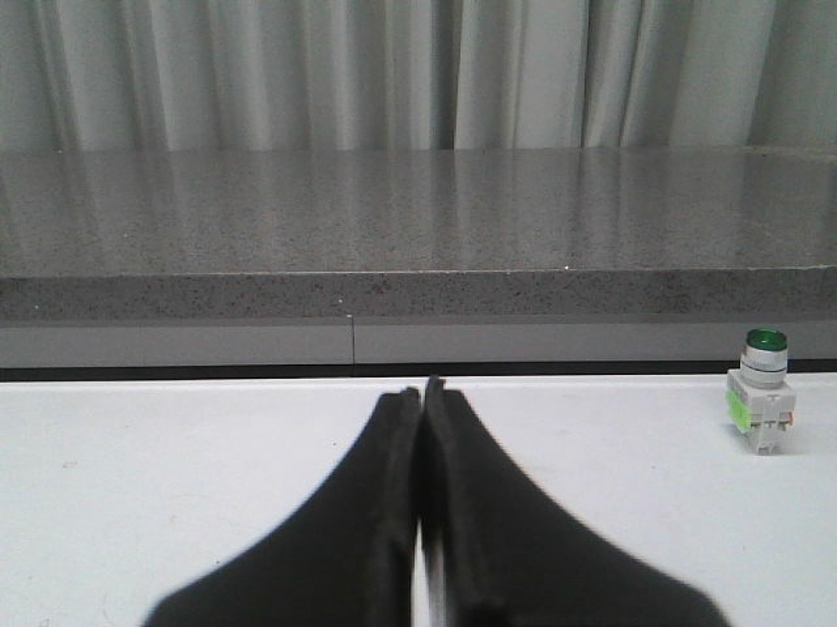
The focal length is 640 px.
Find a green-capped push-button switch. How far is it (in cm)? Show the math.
Pixel: (761, 409)
Edge pixels: (751, 329), (769, 452)
Size in the image = √((769 - 751)² + (452 - 329)²) = 124 px
Actual size ≈ 8.4 cm
Depth = focal length · actual size / size in the image = 640 · 8.4 / 124 = 43.4 cm
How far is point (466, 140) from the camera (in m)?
1.088
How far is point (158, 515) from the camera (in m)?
0.389
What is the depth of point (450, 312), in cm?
52.3
